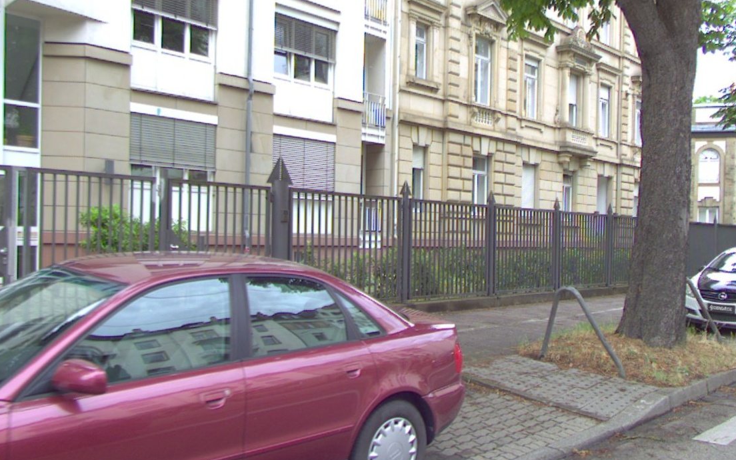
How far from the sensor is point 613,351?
7.19 m

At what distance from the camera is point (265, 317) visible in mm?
4607

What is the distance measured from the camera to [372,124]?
1933cm

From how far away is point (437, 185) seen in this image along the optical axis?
69.2 ft

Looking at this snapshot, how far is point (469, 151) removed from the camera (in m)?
21.9

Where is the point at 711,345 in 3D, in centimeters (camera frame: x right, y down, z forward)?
(428, 140, 840)

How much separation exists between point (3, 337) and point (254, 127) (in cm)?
1270

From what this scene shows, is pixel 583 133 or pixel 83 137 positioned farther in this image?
pixel 583 133

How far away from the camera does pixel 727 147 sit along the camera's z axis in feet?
135

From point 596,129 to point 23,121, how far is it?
21340 millimetres

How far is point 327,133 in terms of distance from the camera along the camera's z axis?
58.3ft

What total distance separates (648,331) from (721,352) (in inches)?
34.1

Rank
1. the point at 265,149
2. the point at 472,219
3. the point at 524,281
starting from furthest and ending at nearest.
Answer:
the point at 265,149 > the point at 524,281 > the point at 472,219

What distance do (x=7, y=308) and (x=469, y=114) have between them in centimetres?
1975

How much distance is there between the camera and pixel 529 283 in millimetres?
14143

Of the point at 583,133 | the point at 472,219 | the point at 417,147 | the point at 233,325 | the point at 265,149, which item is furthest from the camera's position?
the point at 583,133

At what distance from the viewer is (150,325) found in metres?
4.07

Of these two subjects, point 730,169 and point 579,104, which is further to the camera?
point 730,169

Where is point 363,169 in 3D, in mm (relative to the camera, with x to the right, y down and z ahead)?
(-141, -1753, 19891)

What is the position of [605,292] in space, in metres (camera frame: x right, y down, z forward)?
(5.75, 1.45, 16.21)

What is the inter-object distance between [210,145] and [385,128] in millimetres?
5883

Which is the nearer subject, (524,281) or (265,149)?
(524,281)

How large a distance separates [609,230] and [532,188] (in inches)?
348
